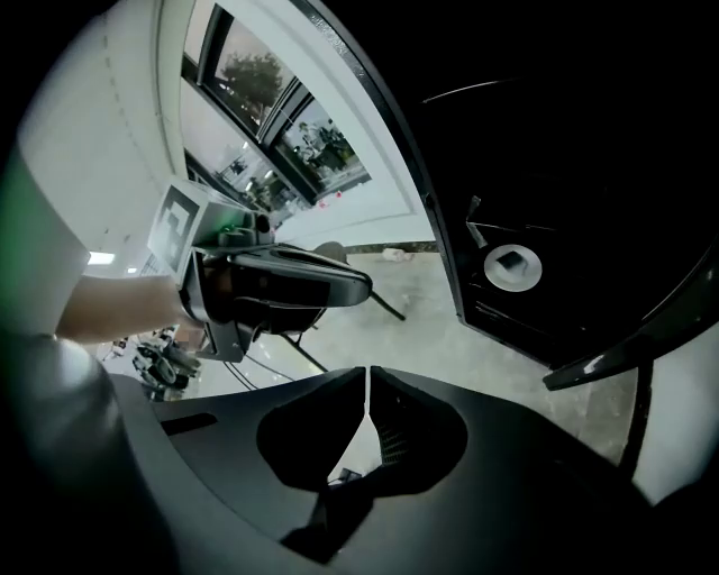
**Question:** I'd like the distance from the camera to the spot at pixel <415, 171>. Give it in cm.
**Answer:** 21.2

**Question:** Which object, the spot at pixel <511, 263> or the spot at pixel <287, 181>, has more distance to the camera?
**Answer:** spot at pixel <287, 181>

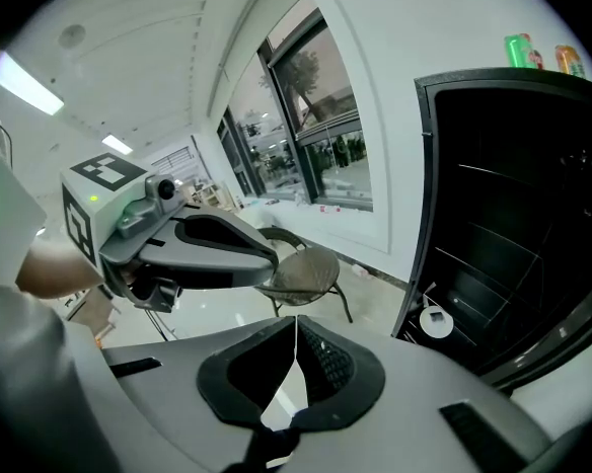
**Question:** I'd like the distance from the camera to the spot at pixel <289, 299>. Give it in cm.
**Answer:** 64.5

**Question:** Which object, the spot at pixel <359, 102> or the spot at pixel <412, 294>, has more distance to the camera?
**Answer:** spot at pixel <359, 102>

